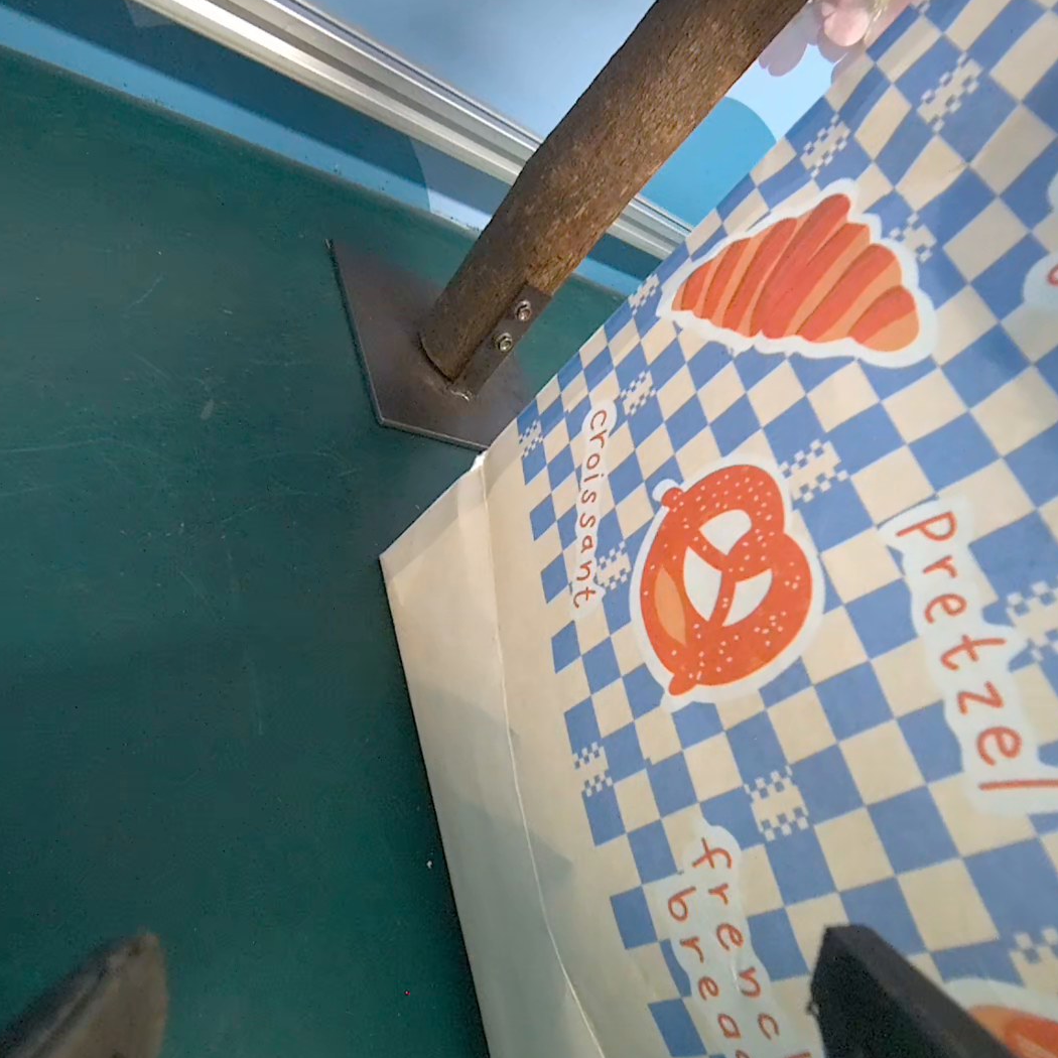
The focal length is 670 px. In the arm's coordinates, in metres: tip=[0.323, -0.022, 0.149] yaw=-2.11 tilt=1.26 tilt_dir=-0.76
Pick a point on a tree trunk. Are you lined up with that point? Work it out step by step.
Tree trunk: at (724, 7)
Going straight down, the gripper lands at: (199, 1044)
Offset right in the image ≈ 0.063 m
Offset up in the image ≈ 0.322 m
Image right, in the arm's axes = (cos(yaw), sin(yaw)) = (cos(-2.11), sin(-2.11)) = (-0.513, -0.858)
Image up, in the arm's axes = (-sin(yaw), cos(yaw)) = (0.858, -0.513)
Move = offset right · image right + offset up · image up = 0.063 · (-0.513, -0.858) + 0.322 · (0.858, -0.513) = (0.244, -0.219) m
Goal = tip + move = (0.323, -0.022) + (0.244, -0.219) = (0.567, -0.241) m
Length of the move = √(0.244² + (-0.219)²) = 0.328 m
Lined up (within 0.02 m)? 0.328 ≥ 0.02, so no
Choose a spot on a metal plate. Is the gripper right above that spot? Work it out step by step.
Metal plate: at (416, 401)
Going straight down, the gripper lands at: (199, 1044)
Offset right in the image ≈ 0.038 m
Offset up in the image ≈ 0.279 m
Image right, in the arm's axes = (cos(yaw), sin(yaw)) = (cos(-2.11), sin(-2.11)) = (-0.513, -0.858)
Image up, in the arm's axes = (-sin(yaw), cos(yaw)) = (0.858, -0.513)
Move = offset right · image right + offset up · image up = 0.038 · (-0.513, -0.858) + 0.279 · (0.858, -0.513) = (0.220, -0.176) m
Goal = tip + move = (0.323, -0.022) + (0.220, -0.176) = (0.543, -0.198) m
Length of the move = √(0.220² + (-0.176)²) = 0.282 m
Lined up (within 0.02 m)? 0.282 ≥ 0.02, so no
